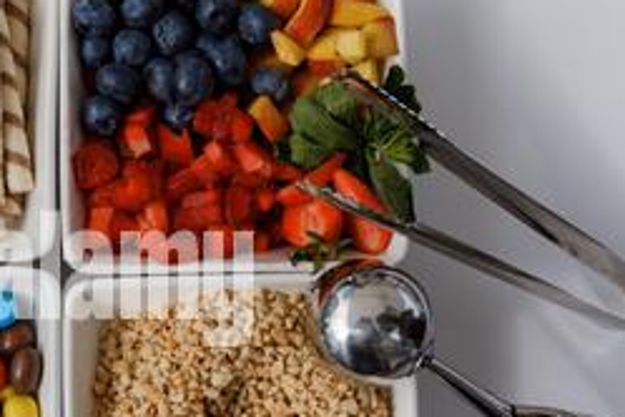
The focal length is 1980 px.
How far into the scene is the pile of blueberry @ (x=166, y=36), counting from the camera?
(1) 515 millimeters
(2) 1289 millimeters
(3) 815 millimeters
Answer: 3
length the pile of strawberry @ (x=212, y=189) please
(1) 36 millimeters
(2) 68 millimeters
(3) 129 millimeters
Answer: 3
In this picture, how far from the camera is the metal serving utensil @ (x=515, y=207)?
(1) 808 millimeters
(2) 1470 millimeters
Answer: 1
